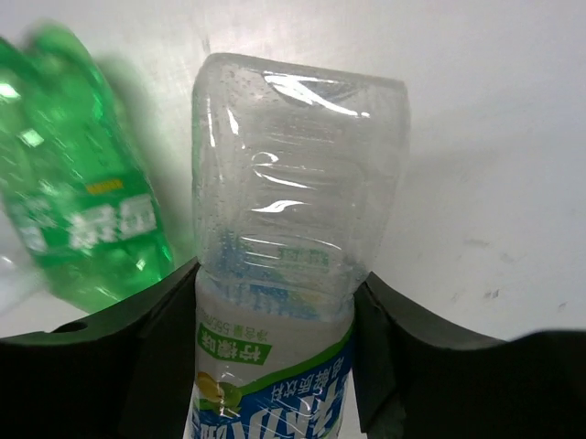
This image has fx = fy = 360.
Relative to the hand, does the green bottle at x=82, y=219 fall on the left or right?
Left.

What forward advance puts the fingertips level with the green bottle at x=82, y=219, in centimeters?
Around 0.8 cm.

